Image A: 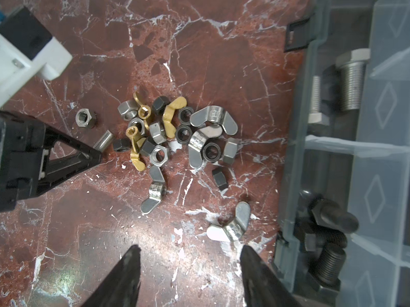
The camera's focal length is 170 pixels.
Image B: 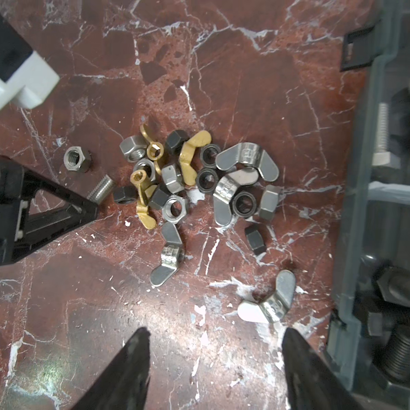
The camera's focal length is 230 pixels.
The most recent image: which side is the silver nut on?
left

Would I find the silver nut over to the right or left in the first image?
left

